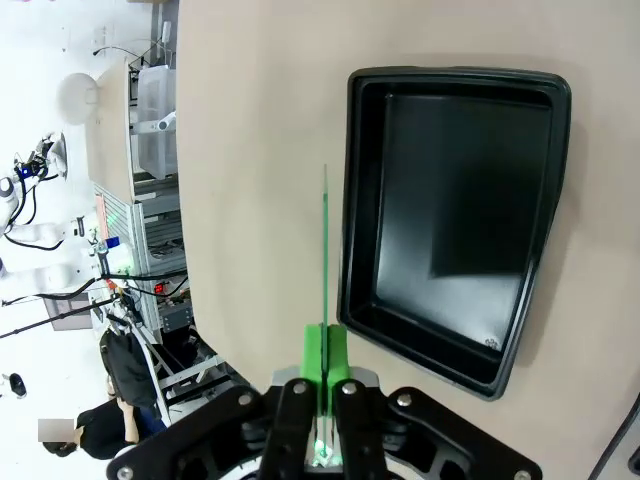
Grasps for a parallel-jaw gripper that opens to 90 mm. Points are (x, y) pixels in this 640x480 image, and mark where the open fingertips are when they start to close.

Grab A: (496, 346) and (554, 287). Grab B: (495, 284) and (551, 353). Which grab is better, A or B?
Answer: B

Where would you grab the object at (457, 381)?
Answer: [[517, 243], [566, 258]]

